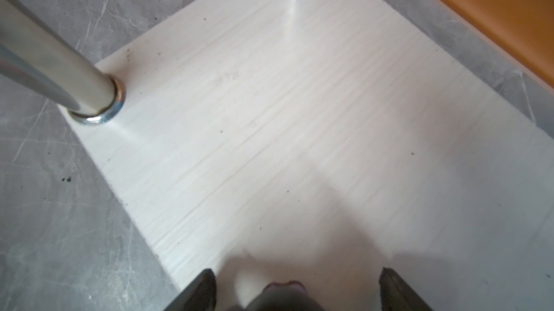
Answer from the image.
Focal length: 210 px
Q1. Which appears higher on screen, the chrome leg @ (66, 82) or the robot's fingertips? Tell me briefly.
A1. The chrome leg @ (66, 82) is higher in the 2D image.

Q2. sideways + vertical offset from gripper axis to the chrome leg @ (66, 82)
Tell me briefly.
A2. Shift 0.103 metres left and 0.073 metres up.

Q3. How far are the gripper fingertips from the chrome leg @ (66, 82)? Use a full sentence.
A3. Distance from the claw tips to the chrome leg @ (66, 82) is estimated at 0.132 metres.

